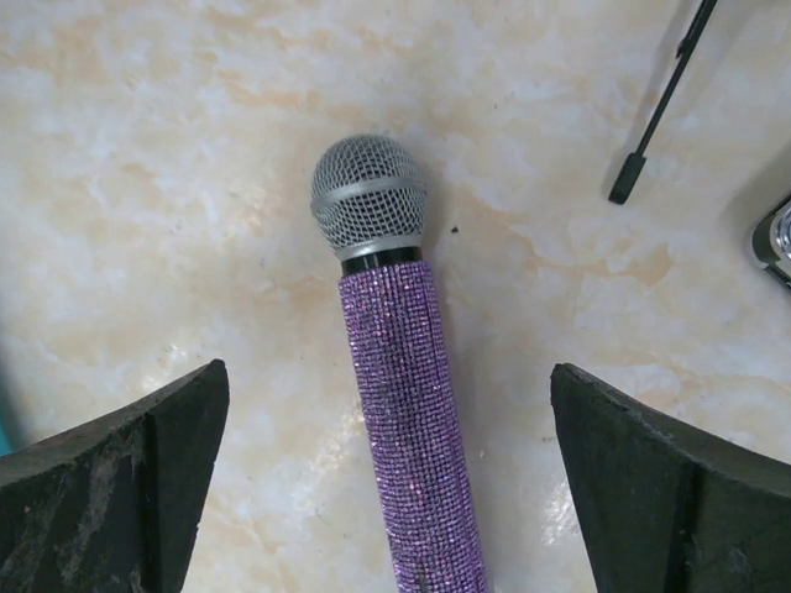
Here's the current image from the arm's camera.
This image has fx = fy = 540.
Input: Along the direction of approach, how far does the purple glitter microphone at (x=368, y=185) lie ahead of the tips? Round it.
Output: 0.09 meters
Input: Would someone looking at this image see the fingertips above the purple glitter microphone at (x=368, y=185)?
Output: no
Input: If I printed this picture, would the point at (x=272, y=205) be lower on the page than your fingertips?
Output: no
